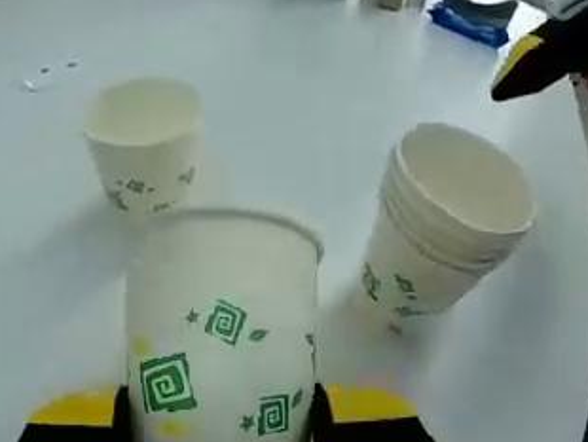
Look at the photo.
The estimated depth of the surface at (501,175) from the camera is 181 millimeters.
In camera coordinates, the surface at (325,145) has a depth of 347 millimeters.
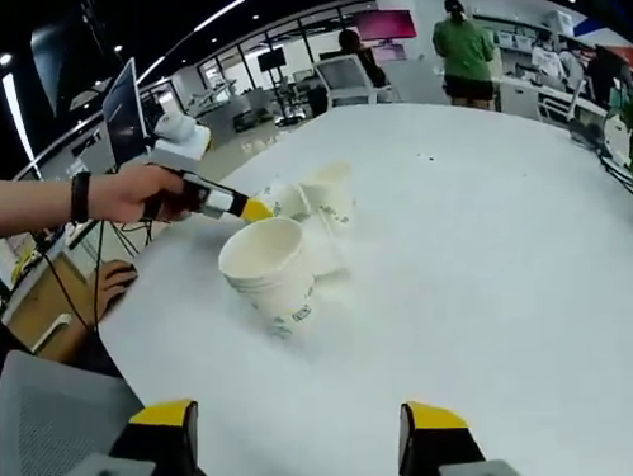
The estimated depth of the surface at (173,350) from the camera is 271 millimeters.
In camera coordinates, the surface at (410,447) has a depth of 65 millimeters.
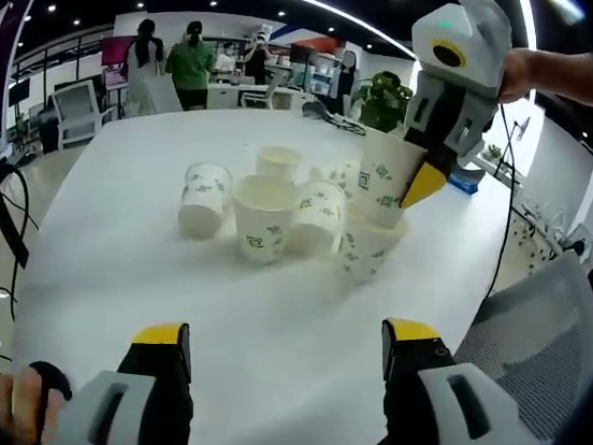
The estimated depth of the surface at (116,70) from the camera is 1537 millimeters.
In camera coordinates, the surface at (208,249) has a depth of 256 millimeters.
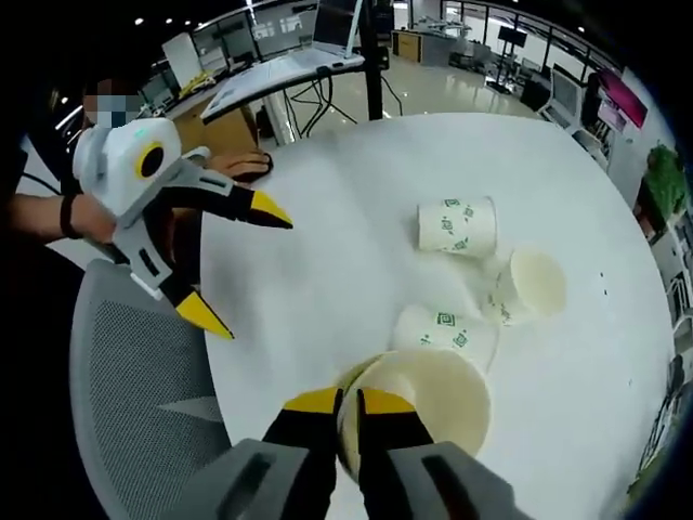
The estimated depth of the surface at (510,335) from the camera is 204 millimeters.
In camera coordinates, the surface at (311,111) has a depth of 1775 millimeters.
